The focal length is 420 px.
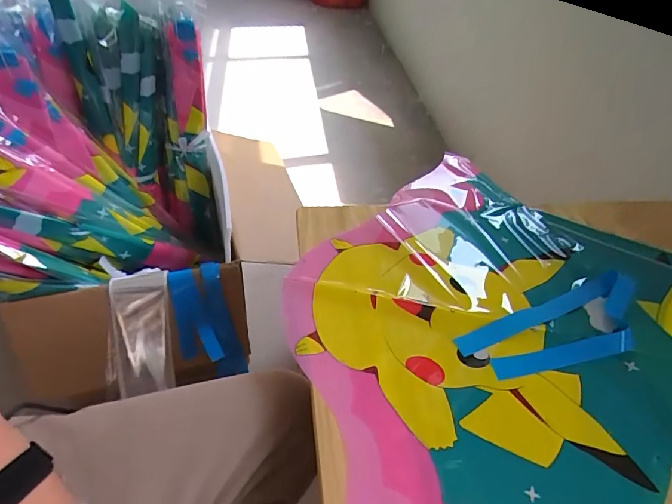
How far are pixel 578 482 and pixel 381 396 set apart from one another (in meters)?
0.20

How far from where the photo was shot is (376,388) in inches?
17.86

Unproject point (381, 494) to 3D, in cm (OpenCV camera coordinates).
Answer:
(4.1, 21.7, 37.8)

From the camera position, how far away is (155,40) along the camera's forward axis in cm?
83.7

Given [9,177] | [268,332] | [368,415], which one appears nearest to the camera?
[368,415]

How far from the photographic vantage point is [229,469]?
1.368 feet

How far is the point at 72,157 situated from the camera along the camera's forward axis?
2.560 ft

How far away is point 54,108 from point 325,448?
0.75 m

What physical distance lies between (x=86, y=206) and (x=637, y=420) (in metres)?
0.88

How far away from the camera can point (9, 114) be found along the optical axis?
693 millimetres

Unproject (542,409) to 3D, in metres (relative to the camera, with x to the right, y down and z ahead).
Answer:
(0.222, 0.170, 0.456)

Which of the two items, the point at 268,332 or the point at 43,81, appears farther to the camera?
the point at 268,332

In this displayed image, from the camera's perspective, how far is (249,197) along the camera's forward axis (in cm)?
108.5

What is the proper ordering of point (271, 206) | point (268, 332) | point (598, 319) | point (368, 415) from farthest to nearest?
point (268, 332) > point (271, 206) > point (598, 319) > point (368, 415)

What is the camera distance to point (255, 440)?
0.45 meters

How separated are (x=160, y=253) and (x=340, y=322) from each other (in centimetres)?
52.4

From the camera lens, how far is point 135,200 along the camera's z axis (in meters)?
0.92

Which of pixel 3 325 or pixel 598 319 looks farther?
pixel 3 325

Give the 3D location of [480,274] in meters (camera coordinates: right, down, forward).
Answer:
(0.203, 0.032, 0.593)

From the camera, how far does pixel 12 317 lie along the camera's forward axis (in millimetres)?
690

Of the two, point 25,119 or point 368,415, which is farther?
point 25,119

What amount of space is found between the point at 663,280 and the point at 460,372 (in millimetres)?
367

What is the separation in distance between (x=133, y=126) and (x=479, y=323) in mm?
797
